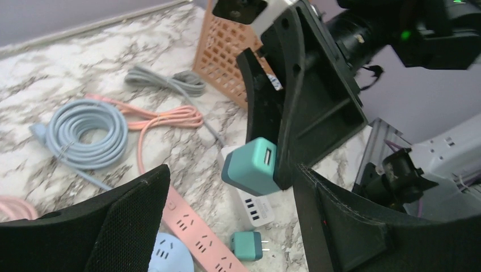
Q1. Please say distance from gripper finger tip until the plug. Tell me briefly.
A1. approx 2.0 centimeters

